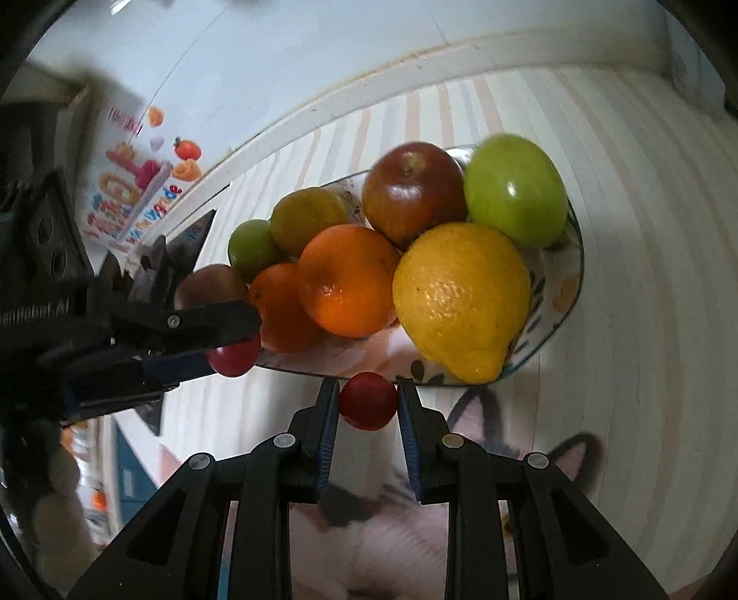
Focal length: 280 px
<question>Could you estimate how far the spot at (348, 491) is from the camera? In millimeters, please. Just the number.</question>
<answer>161</answer>
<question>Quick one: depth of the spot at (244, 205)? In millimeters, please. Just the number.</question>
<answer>375</answer>
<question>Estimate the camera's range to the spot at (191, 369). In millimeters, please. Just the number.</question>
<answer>121</answer>
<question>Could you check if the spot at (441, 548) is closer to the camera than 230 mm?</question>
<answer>Yep.</answer>
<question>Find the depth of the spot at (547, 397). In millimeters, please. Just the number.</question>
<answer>122</answer>
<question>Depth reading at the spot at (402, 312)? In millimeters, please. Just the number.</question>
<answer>119</answer>
